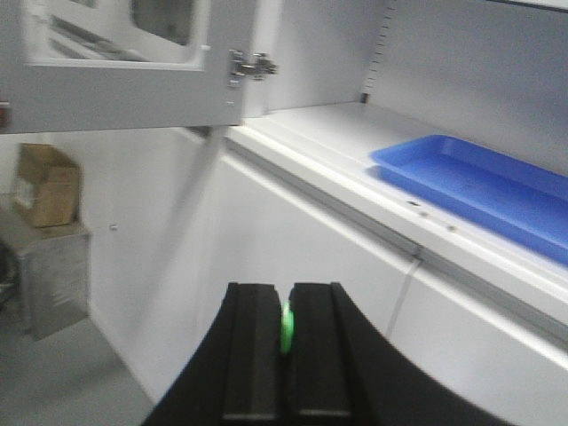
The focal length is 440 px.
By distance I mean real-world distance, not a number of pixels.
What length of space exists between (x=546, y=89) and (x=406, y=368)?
0.893 meters

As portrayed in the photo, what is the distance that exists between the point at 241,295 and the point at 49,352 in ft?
5.410

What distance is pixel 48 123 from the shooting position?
59.1 cm

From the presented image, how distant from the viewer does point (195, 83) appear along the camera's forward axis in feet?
2.295

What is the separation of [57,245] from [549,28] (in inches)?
56.71

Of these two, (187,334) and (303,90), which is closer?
(303,90)

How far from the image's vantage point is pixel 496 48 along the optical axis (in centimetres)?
85.3

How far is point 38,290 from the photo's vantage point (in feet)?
4.751

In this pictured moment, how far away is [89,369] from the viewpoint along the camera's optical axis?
1427 mm

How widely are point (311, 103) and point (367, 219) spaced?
1.422ft

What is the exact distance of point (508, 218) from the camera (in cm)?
52.4

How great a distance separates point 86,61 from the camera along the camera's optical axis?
0.592 m

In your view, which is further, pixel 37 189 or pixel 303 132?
pixel 37 189

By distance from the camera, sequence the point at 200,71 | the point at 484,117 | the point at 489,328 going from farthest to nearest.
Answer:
the point at 484,117, the point at 200,71, the point at 489,328

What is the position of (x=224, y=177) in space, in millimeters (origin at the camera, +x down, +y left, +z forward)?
(-44, 115, 820)

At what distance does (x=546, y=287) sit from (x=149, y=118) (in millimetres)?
574

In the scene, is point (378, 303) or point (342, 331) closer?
point (342, 331)

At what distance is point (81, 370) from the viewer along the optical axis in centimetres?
142.0

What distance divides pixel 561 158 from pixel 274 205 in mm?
541

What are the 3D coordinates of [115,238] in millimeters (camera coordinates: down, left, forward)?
(112, 499, 1289)

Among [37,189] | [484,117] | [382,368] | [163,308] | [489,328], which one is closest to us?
[382,368]

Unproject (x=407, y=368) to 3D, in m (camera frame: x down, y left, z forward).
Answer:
(0.030, -0.022, 0.077)

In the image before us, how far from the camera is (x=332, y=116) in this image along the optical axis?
3.024ft
